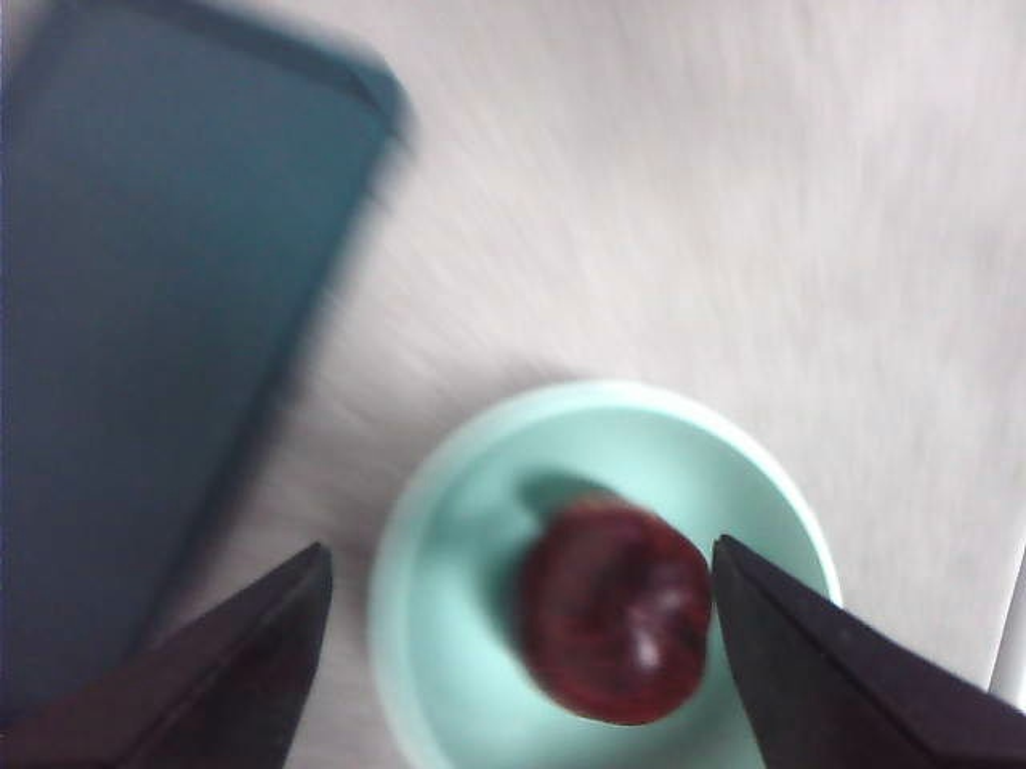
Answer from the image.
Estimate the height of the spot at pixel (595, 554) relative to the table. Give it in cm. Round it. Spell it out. Six centimetres
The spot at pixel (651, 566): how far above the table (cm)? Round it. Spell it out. Six centimetres
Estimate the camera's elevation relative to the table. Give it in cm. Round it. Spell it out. Twenty-five centimetres
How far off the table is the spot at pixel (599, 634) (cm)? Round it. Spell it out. Six centimetres
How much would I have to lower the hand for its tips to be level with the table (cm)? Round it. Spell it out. Thirteen centimetres
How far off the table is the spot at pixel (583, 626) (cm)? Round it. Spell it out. Six centimetres
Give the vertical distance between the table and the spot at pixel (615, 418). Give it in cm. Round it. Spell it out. Four centimetres
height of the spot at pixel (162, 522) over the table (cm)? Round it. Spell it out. Zero centimetres
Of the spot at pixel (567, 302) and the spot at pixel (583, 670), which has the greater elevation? The spot at pixel (583, 670)
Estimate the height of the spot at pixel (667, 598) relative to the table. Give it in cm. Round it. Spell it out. Six centimetres
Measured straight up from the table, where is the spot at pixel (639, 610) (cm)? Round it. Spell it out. Six centimetres
